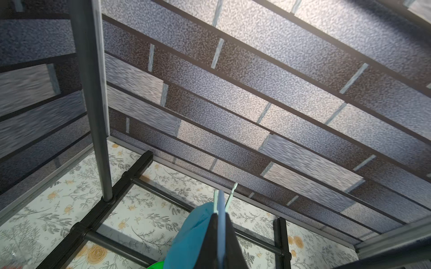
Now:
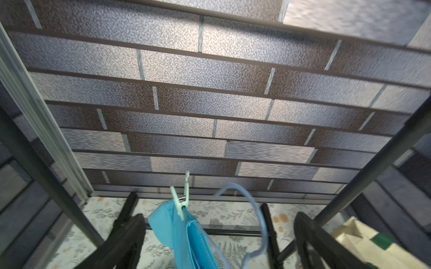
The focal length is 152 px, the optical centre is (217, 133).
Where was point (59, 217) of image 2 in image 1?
[70, 147]
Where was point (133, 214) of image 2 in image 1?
[143, 174]
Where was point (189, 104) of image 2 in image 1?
[250, 74]
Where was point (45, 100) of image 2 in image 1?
[102, 14]
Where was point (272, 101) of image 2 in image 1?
[344, 104]
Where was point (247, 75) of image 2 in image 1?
[331, 61]
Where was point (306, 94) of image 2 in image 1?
[388, 110]
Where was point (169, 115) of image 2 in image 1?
[223, 79]
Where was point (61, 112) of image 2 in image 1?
[113, 35]
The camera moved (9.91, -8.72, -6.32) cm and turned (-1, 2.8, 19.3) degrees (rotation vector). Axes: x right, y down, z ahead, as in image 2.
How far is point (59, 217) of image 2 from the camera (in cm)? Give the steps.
Same point in image 1: (70, 147)
Lens distortion: small, but non-square pixels can throw off triangulation
Depth by eye: about 55.0 cm
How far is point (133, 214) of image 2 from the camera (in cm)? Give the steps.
Same point in image 1: (143, 174)
Lens distortion: small, but non-square pixels can throw off triangulation
Depth by eye: about 58.9 cm
